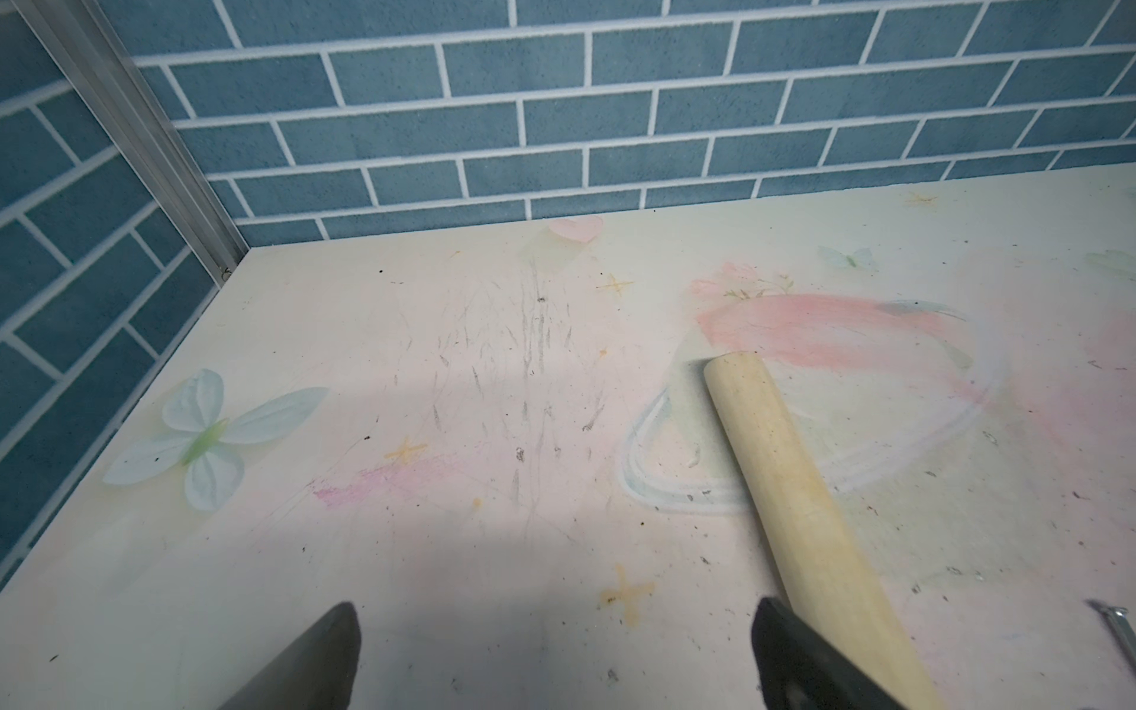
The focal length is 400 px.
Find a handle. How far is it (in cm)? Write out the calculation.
Position in the image: (834, 587)
Edges: (776, 561), (847, 524)
Size in pixels = √((847 − 776)² + (561 − 524)²) = 80 px
Real size ≈ 3.3 cm
Depth = focal length × real size ÷ size in pixels = 400 × 3.3 ÷ 80 = 16.5 cm
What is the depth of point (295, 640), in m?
0.163
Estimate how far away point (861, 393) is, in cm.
23.6
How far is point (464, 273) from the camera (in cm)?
33.4
